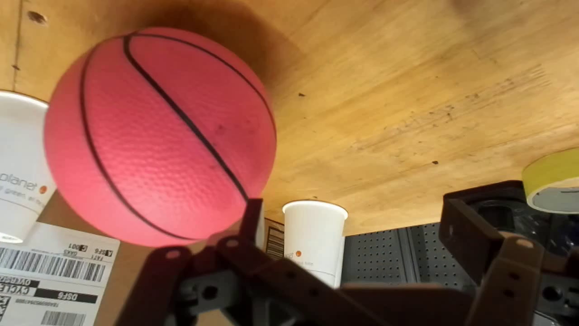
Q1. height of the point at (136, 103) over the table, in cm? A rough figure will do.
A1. 7 cm

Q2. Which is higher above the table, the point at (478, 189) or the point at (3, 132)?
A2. The point at (3, 132)

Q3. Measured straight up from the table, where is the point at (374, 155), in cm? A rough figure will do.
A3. 0 cm

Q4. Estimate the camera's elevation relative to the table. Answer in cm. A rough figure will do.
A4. 15 cm

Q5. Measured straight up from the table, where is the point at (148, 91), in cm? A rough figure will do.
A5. 7 cm

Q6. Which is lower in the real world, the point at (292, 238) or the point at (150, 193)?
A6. The point at (292, 238)

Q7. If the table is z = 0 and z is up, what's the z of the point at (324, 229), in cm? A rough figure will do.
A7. 3 cm

